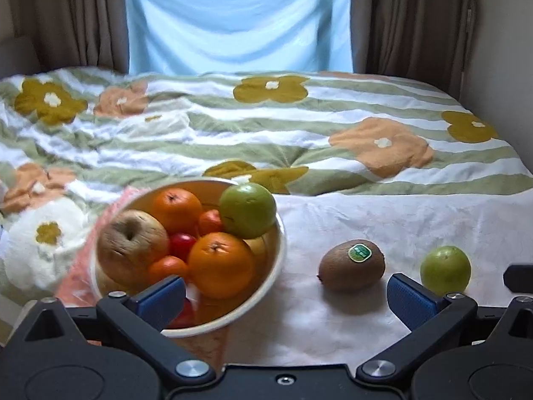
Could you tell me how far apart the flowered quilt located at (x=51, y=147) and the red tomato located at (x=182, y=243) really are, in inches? 34in
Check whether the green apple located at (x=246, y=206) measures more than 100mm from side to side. nope
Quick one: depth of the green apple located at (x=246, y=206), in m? 0.28m
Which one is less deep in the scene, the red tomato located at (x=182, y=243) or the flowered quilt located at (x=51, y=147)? the red tomato
